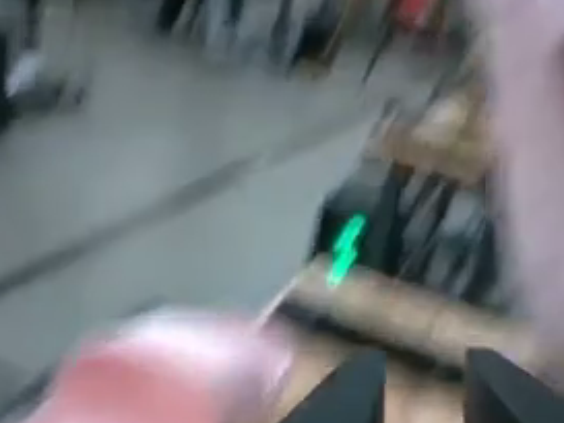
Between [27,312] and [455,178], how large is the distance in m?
1.505

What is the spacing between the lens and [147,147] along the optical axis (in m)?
4.089

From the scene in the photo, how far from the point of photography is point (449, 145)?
6.021 ft

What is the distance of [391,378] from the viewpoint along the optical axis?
73.4 centimetres

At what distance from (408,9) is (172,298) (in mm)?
3822

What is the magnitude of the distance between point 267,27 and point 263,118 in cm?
116.8

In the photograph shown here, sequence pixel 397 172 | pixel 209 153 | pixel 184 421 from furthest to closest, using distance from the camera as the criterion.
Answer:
pixel 209 153 → pixel 397 172 → pixel 184 421

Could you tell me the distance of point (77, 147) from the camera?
388.2cm

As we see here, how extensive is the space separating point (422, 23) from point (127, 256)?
363.0 centimetres

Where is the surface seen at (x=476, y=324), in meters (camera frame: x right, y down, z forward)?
(0.266, 0.155, 0.883)

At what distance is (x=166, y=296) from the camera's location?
261.2cm

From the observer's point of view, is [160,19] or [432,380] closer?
[432,380]

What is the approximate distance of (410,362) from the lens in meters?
0.759

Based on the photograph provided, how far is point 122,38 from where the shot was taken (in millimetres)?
6233

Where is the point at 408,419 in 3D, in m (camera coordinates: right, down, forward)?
(0.131, 0.216, 0.668)

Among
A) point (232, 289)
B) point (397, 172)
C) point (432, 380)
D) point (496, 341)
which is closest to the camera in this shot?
point (432, 380)

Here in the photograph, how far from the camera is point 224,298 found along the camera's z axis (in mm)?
2660

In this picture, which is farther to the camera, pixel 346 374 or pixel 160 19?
pixel 160 19

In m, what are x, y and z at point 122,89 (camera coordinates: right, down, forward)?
(-1.101, -0.852, 5.031)

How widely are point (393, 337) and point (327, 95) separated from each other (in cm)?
542.3

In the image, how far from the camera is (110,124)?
4343 mm

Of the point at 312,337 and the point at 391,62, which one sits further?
the point at 391,62

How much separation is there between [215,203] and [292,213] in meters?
0.395
